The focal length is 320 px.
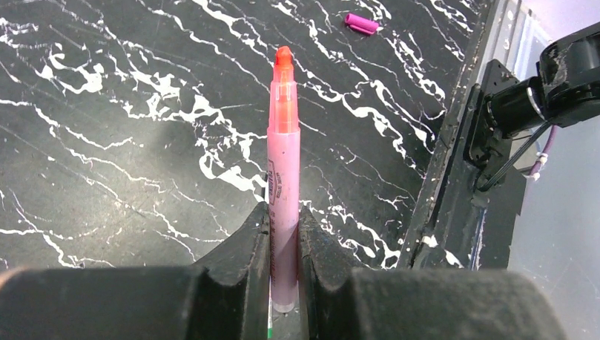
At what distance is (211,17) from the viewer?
302 mm

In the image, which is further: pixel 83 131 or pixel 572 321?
pixel 572 321

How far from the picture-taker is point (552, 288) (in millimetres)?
426

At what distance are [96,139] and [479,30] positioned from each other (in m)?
0.558

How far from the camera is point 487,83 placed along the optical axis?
1.551 feet

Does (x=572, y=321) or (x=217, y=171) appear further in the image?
(x=572, y=321)

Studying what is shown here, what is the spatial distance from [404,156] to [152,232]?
0.272 meters

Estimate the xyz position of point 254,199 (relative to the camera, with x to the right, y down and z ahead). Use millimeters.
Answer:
(-39, 25, 274)

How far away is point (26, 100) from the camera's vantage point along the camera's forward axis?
21.7 centimetres

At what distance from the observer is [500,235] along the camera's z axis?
0.404m

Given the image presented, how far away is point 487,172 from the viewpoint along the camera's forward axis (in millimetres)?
415

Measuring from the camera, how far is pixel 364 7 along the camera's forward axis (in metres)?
0.406

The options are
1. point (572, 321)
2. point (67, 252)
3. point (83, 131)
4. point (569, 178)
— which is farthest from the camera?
point (569, 178)

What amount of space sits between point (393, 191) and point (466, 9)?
36.4 centimetres

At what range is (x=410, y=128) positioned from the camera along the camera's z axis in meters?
0.384

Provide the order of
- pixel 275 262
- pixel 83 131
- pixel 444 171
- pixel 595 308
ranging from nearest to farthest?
pixel 275 262 < pixel 83 131 < pixel 444 171 < pixel 595 308

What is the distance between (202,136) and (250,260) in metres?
0.205

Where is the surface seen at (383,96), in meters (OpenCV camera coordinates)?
(0.096, -0.085, 0.378)

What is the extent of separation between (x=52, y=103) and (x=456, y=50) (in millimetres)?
492

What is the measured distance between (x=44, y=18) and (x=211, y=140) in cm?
15.4

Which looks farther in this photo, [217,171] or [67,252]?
[217,171]

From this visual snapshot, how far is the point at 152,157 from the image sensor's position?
0.805ft

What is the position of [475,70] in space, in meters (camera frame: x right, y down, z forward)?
(0.259, -0.147, 0.480)
